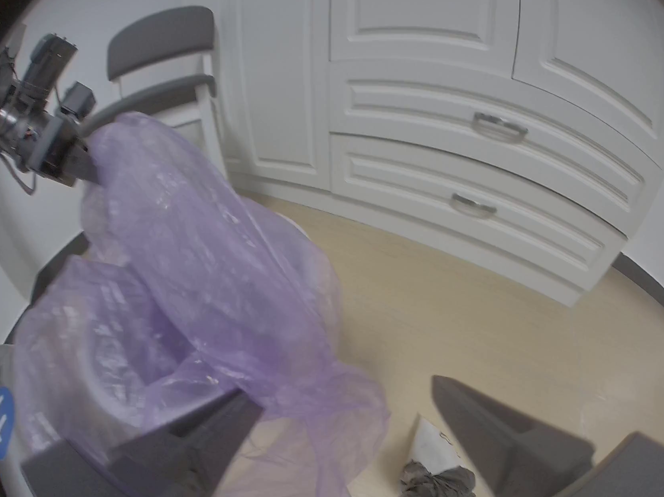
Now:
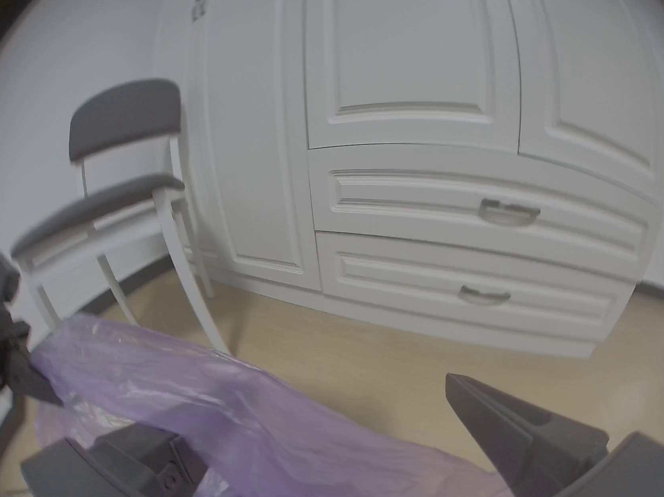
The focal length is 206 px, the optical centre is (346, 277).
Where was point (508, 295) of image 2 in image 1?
[494, 209]
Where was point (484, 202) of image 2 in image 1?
[477, 115]
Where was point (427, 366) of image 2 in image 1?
[413, 263]
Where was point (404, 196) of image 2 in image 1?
[407, 105]
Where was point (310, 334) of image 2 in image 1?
[315, 227]
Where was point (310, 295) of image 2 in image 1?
[320, 195]
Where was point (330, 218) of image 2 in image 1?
[343, 121]
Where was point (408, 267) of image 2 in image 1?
[406, 169]
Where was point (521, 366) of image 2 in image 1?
[501, 287]
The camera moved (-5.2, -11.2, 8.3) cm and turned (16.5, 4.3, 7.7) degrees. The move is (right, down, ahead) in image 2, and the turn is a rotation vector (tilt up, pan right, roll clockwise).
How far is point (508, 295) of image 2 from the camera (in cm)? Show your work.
Match in image 1: (494, 209)
Lens distortion: too large to triangulate
Depth ~ 36.8 cm
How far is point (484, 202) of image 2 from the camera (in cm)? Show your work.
Match in image 1: (477, 115)
Lens distortion: too large to triangulate
Depth ~ 31.0 cm
